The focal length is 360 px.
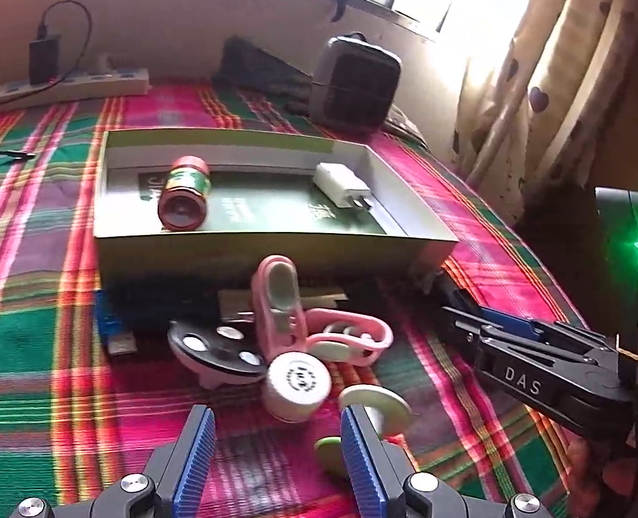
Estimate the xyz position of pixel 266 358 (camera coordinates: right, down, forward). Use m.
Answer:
(-0.023, 0.045, 0.155)

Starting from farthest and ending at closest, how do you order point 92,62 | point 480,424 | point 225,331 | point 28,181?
point 92,62
point 28,181
point 480,424
point 225,331

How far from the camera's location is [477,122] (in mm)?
612

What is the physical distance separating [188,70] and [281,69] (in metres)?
0.152

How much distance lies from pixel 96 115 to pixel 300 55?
1.240 feet

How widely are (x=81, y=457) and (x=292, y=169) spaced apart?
28.0 centimetres

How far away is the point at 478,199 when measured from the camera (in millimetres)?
480

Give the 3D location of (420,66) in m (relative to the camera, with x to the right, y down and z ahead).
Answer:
(0.222, -0.416, 0.667)

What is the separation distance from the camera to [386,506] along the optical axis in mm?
65

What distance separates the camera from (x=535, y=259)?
1.332 ft

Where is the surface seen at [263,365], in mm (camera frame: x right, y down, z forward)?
(-24, 46, 149)

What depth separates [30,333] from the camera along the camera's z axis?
129 mm

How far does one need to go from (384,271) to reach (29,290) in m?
0.221

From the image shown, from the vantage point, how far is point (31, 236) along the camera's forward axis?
0.174m

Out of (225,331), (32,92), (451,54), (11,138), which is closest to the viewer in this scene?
(225,331)

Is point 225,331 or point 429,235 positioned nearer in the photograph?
point 225,331

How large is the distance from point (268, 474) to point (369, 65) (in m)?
0.469

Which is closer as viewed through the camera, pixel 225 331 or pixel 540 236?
pixel 225 331

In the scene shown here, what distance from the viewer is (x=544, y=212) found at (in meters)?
0.904

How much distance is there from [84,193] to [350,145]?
24.0 cm

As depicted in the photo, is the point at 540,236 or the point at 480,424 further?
the point at 540,236

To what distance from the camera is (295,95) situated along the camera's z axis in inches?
21.56

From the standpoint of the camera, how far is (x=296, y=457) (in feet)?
0.439
